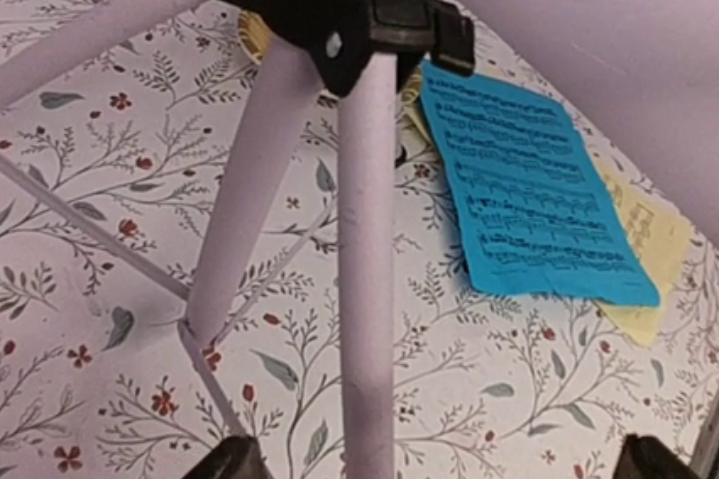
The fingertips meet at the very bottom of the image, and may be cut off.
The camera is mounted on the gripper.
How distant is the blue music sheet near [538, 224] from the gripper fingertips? ~40.5 centimetres
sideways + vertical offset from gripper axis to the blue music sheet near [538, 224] right by 8.4 centimetres / down by 16.1 centimetres
